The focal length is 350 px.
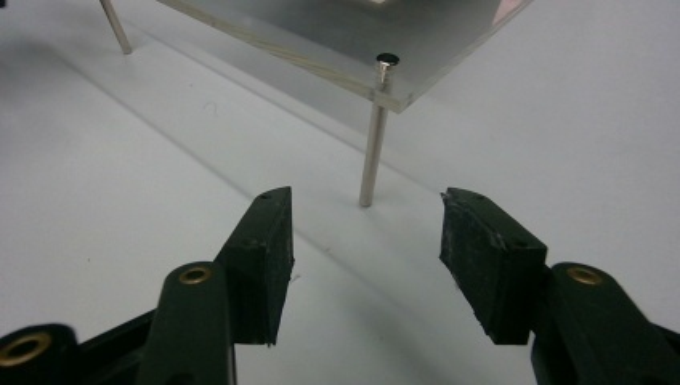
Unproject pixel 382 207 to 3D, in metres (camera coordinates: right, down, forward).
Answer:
(0.020, 0.007, 0.164)

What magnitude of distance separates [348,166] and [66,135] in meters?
0.17

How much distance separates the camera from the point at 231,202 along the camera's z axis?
0.17 metres

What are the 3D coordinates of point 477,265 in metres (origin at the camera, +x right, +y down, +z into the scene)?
(0.030, 0.016, 0.077)

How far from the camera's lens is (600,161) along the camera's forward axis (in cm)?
16.8

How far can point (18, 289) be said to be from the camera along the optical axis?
154mm

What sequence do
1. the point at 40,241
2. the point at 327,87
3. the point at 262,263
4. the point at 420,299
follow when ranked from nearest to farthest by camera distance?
1. the point at 262,263
2. the point at 420,299
3. the point at 40,241
4. the point at 327,87

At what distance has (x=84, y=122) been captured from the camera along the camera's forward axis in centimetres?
21.2

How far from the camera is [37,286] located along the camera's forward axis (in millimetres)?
154

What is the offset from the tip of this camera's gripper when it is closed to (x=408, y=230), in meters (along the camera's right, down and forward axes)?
(0.022, 0.010, 0.044)

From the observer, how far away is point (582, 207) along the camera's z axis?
0.510 ft

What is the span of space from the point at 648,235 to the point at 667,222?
12 mm

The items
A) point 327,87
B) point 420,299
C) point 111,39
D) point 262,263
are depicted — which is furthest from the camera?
point 111,39

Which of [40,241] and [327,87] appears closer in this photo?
[40,241]

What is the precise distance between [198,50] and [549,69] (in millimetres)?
230

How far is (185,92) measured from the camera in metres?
0.22

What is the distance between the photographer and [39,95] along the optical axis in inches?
9.04

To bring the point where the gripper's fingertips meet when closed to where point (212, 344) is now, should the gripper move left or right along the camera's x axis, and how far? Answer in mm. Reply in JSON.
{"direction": "left", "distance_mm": 27}

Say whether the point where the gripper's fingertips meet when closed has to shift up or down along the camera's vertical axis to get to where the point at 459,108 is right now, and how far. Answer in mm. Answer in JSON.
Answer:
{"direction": "up", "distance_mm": 53}

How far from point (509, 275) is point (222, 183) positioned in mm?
146

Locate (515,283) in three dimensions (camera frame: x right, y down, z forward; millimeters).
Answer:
(34, 18, 68)

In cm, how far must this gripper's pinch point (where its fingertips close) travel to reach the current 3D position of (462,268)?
3.7

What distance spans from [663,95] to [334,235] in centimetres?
19.4

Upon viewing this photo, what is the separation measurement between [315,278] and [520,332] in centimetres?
9.0

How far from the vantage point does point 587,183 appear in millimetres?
162

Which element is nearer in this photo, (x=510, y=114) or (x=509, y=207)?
(x=509, y=207)
